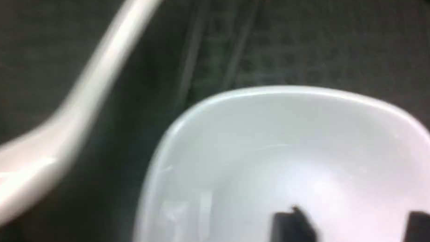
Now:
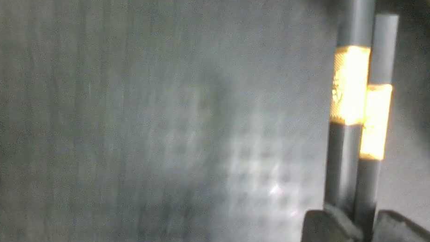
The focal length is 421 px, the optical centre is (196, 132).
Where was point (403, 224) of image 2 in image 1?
on the gripper
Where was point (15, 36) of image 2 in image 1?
out of view
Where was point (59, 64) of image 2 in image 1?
out of view
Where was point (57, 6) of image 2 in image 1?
out of view
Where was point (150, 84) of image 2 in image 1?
out of view
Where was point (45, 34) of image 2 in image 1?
out of view
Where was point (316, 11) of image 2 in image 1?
out of view
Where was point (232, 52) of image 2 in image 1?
out of view
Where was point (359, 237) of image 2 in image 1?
on the gripper
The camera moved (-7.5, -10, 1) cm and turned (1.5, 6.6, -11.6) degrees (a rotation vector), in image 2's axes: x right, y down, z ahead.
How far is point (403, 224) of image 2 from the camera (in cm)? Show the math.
In image 1: it moves with the camera, so can't triangulate
Estimated depth ≈ 9.8 cm
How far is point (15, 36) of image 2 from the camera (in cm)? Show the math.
In image 1: out of view, so can't triangulate
Estimated depth ≈ 17.6 cm
